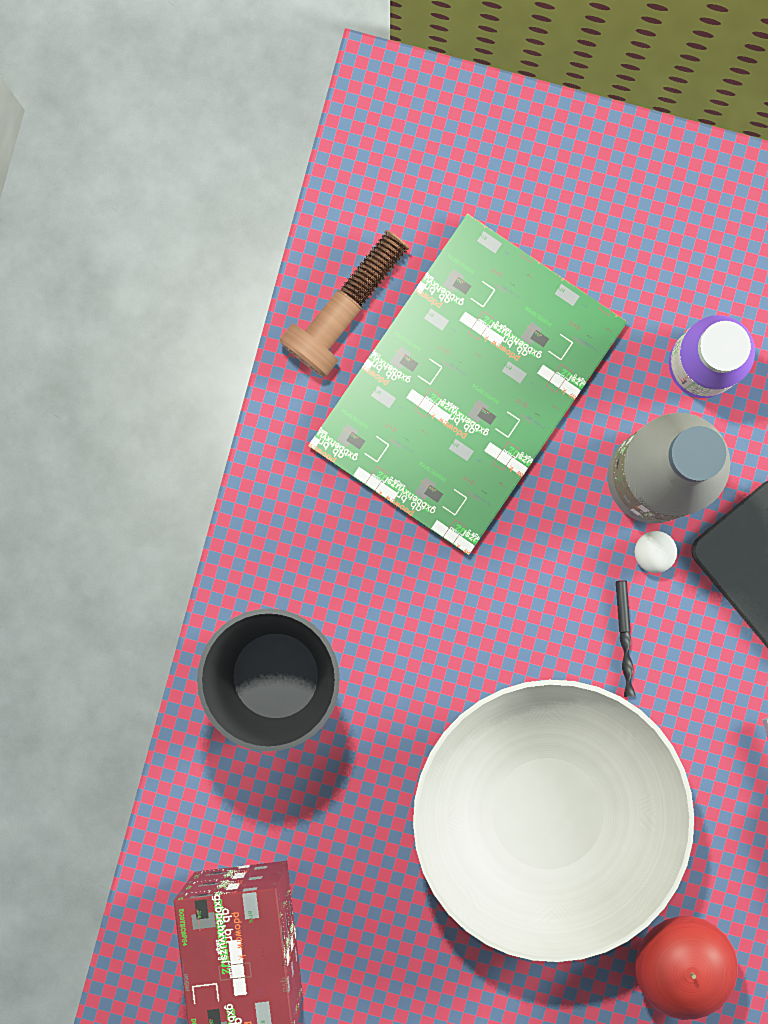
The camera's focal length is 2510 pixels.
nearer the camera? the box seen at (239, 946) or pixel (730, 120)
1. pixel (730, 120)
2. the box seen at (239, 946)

2

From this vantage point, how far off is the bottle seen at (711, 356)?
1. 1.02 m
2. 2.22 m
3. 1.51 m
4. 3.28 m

3

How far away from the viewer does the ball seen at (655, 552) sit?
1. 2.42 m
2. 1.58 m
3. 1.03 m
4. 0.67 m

2

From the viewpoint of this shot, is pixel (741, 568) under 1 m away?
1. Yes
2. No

2

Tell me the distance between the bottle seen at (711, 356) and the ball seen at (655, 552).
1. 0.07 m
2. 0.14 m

2

